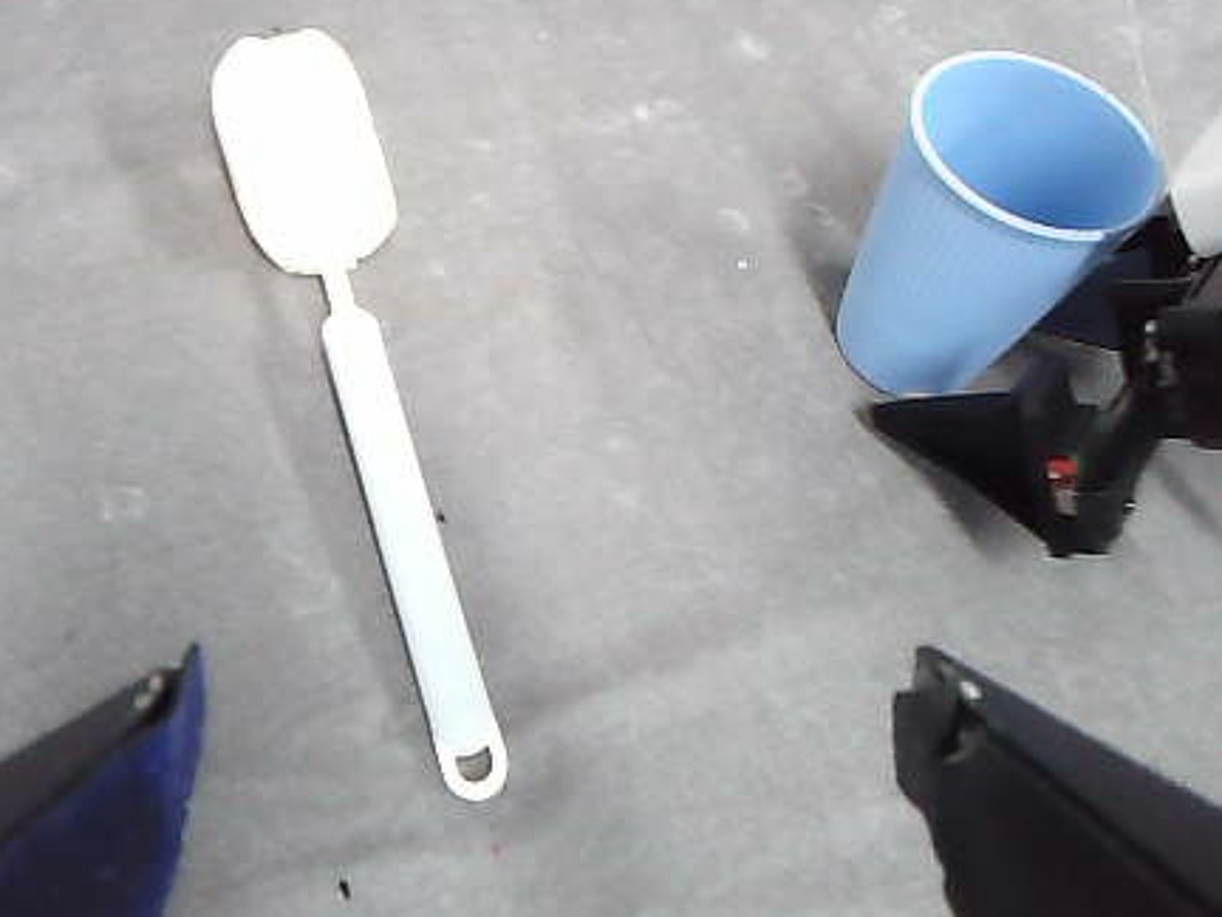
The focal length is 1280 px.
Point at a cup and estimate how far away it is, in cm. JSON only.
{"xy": [985, 225], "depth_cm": 39.4}
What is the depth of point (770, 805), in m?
0.385
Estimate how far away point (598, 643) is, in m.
0.405
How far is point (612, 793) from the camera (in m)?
0.378
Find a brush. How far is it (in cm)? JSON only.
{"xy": [360, 391], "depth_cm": 41.8}
